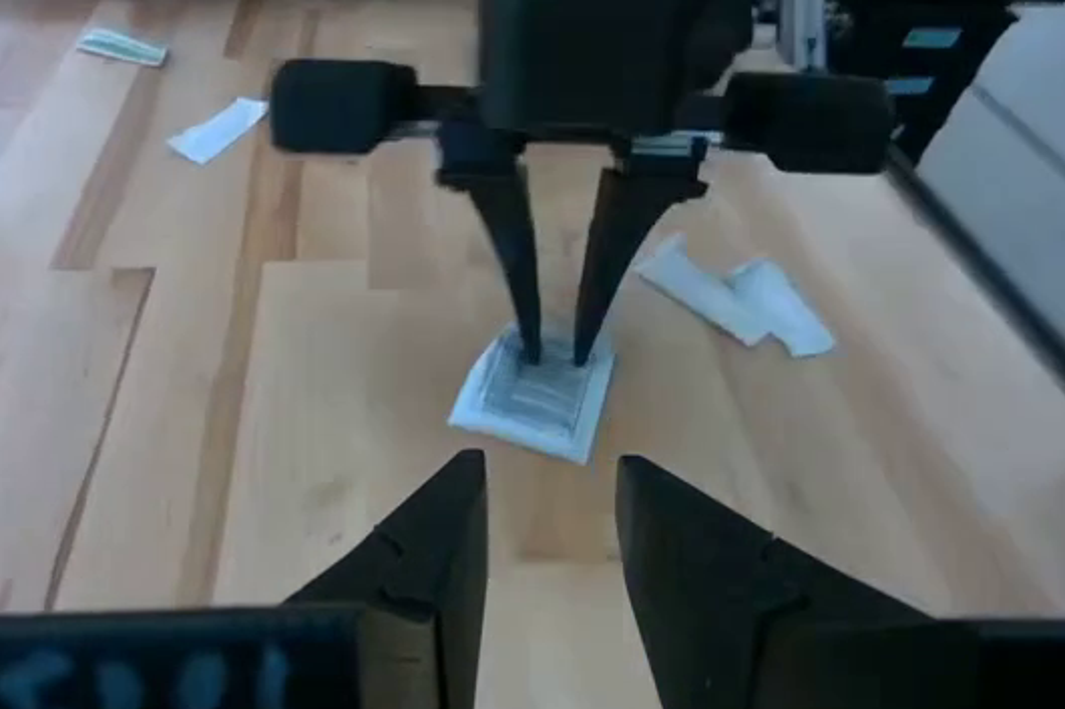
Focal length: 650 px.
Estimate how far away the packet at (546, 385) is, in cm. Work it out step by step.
Real span ≈ 5.0 cm
Endpoints: (474, 365), (603, 402)
Span in pixels = √((603 − 474)² + (402 − 365)²) = 134 px
Depth = focal length × real span ÷ span in pixels = 650 × 5.0 ÷ 134 = 24.3 cm
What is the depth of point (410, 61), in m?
0.392
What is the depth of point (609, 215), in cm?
21.4
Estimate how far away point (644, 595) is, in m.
0.091
